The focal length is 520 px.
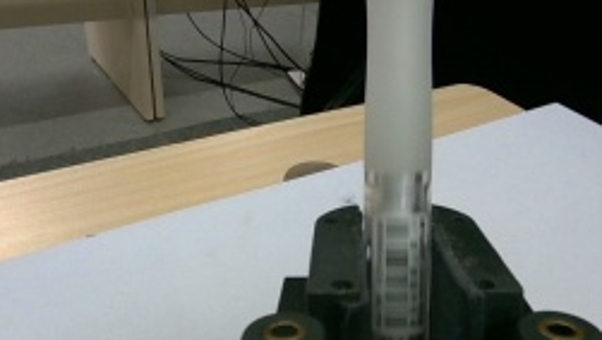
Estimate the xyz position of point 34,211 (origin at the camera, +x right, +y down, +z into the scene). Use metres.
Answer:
(-0.152, 0.025, 0.313)

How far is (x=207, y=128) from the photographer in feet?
5.63

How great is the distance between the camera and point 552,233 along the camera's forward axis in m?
0.30

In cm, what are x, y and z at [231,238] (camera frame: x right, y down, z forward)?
(-3.6, 3.6, 27.6)

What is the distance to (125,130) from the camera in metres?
1.66

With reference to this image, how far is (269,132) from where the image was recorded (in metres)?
0.41

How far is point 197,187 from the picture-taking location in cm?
34.6

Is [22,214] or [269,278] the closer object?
[269,278]

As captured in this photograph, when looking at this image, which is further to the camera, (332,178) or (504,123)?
(504,123)

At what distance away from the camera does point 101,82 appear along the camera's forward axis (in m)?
1.93

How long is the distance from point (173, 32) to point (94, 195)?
1975 millimetres

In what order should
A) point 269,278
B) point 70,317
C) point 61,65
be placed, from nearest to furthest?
point 70,317, point 269,278, point 61,65

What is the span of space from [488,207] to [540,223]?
33mm

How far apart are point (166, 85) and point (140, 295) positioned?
69.97 inches

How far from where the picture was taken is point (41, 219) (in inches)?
12.16

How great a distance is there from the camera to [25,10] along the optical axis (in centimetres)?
138.4

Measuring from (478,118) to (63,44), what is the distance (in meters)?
2.07

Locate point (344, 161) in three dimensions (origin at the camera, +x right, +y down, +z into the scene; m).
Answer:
(0.033, -0.006, 0.385)

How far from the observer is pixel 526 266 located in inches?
10.74

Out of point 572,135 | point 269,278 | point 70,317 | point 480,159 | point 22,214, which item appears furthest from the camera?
point 572,135

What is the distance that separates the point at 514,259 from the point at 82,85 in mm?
1874

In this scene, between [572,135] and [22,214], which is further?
[572,135]

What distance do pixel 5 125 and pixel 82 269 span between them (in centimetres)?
159.4
